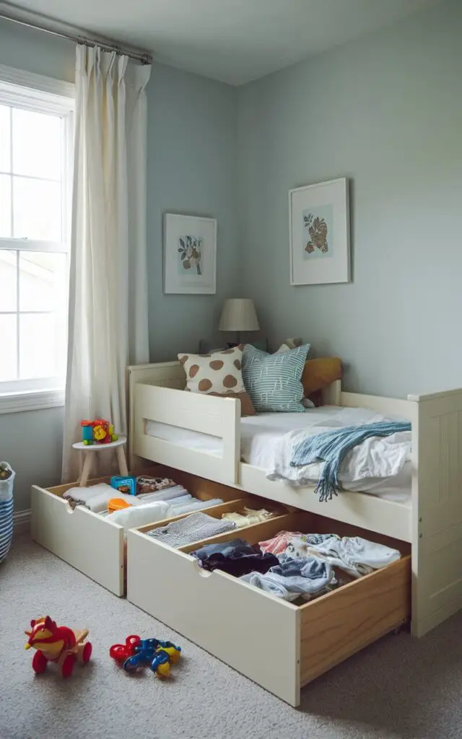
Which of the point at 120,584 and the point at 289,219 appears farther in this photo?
the point at 289,219

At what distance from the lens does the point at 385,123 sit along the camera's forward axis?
307 centimetres

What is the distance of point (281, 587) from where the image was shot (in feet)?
6.09

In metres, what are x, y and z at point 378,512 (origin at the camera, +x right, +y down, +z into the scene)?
(0.51, 0.49, 2.13)

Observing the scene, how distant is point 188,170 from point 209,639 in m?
2.62

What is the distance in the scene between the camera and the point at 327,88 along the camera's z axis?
10.9 ft

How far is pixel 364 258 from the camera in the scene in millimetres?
3213

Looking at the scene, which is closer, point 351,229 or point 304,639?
point 304,639

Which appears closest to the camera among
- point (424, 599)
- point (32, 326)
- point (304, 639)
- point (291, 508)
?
point (304, 639)

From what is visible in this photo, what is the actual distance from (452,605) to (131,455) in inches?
68.1

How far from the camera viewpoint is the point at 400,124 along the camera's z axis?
9.85 ft

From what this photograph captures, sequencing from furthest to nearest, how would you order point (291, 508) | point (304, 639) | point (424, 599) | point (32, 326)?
point (32, 326), point (291, 508), point (424, 599), point (304, 639)

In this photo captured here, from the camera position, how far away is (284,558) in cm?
207

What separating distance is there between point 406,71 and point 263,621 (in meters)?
2.56

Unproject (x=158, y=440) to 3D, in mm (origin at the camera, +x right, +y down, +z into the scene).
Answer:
(-360, 353, 3082)

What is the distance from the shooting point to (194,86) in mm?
3621

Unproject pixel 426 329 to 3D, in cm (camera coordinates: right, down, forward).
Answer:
(93, -19, 295)

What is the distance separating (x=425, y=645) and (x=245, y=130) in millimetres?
3017

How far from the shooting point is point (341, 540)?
219cm

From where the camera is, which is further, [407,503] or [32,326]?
[32,326]

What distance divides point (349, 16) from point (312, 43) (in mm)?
337

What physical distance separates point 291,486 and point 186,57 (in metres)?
2.42

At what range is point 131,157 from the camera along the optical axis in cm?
329
